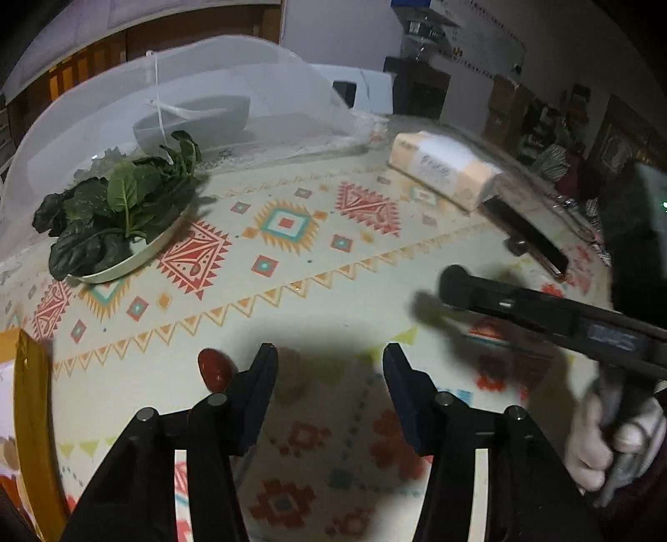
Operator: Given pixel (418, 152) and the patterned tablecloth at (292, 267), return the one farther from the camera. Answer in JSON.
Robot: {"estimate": "pixel (418, 152)"}
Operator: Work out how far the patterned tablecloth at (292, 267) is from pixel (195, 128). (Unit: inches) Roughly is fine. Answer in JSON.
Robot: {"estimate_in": 9}
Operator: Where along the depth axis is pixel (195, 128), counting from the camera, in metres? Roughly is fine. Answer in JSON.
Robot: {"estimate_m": 0.23}
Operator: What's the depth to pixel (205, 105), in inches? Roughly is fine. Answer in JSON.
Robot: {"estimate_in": 12}
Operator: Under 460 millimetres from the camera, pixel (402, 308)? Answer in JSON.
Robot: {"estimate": true}
